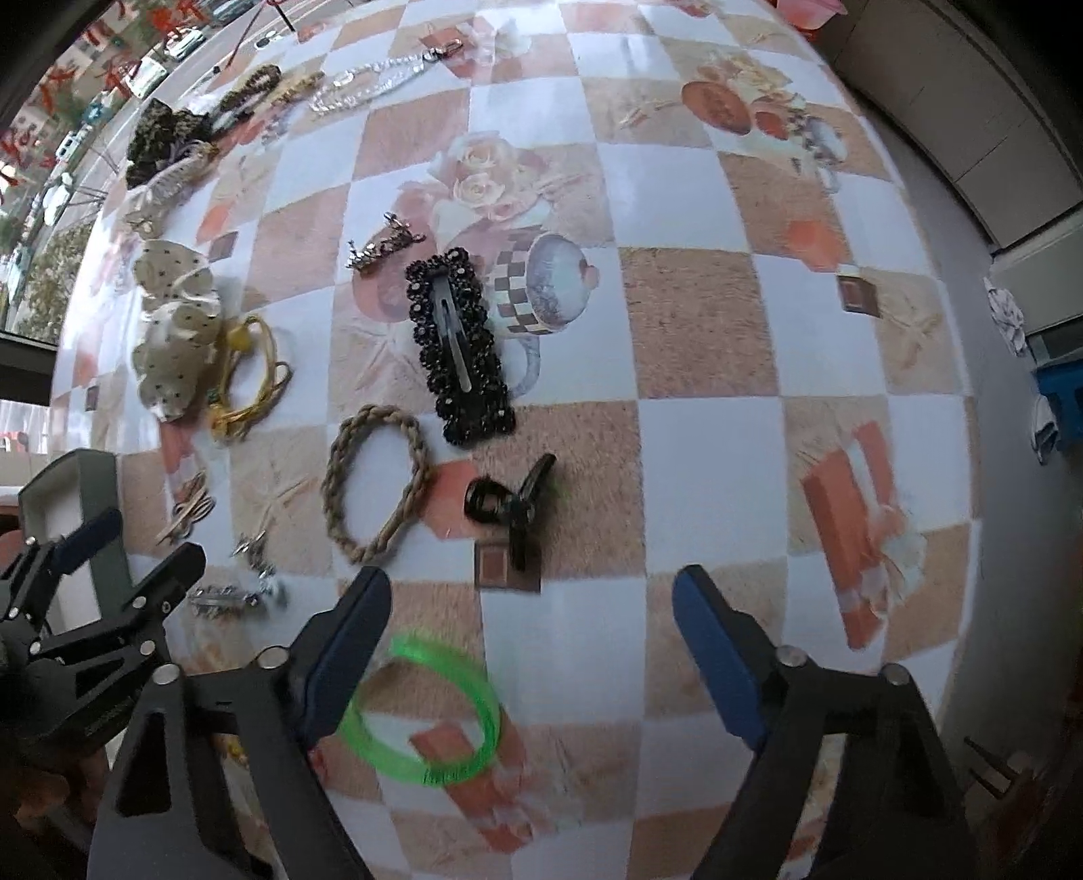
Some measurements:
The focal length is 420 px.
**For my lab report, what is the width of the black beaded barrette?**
2.9 centimeters.

